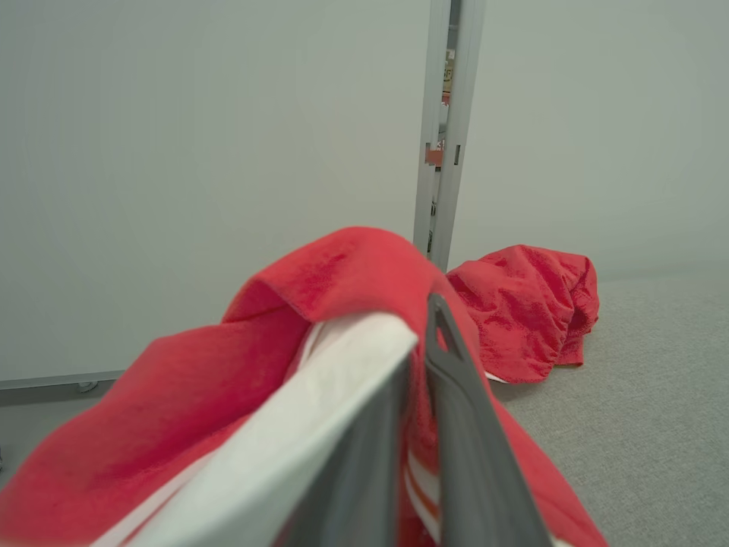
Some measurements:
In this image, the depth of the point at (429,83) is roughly 59.1 cm.
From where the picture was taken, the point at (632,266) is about 82.3 cm away.
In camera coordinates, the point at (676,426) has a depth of 26.9 cm.
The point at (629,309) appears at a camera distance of 42.0 cm.
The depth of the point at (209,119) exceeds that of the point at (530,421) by 27.8 cm.
